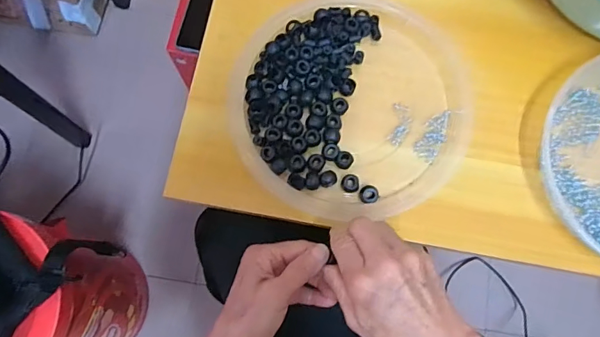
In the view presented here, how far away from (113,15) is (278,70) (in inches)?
30.12

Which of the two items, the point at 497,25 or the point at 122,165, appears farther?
the point at 122,165

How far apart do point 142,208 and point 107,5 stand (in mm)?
485

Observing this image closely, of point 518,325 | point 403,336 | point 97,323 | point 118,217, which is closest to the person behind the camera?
point 403,336

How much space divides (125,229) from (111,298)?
270 millimetres

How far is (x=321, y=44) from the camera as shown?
45.7 centimetres

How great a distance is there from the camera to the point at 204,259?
1.590 feet

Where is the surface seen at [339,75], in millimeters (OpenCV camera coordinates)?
(39, -93, 447)

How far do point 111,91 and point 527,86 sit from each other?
85.9 cm

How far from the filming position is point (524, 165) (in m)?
0.438

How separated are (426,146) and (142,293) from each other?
63.5 centimetres

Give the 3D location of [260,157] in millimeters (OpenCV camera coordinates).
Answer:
(-38, -10, 426)

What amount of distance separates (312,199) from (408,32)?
20.7 centimetres

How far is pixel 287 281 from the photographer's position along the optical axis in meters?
0.319

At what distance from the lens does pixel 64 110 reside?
3.141 ft

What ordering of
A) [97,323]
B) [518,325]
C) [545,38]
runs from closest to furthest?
[545,38] → [97,323] → [518,325]

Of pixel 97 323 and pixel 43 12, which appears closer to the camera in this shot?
pixel 97 323

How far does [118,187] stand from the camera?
96.7 cm

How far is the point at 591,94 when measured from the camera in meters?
0.450

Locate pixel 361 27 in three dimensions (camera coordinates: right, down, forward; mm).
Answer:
(64, -145, 464)

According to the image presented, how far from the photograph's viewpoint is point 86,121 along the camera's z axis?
97.0 cm

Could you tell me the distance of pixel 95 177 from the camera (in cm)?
95.1

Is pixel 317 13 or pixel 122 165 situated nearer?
pixel 317 13
